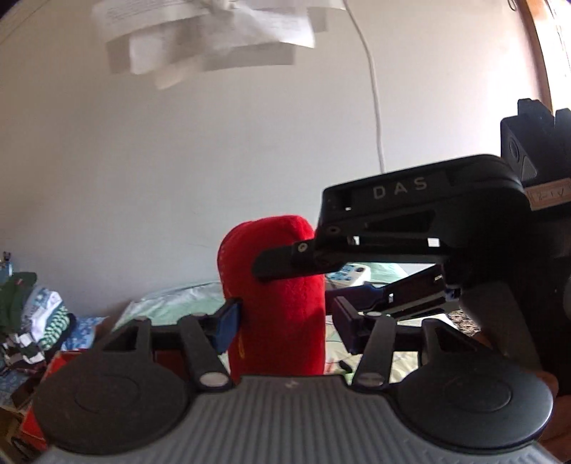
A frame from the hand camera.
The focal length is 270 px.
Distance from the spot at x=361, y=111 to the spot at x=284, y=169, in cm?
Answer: About 24.0 centimeters.
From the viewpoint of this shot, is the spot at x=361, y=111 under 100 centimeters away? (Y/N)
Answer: Y
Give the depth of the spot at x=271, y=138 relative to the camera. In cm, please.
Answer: I'd say 58.1 centimeters.
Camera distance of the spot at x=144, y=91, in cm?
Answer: The spot at x=144, y=91 sits about 49.3 centimeters away.
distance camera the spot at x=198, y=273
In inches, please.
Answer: Estimated at 26.1 inches.
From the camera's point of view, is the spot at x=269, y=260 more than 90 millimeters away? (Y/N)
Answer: Y
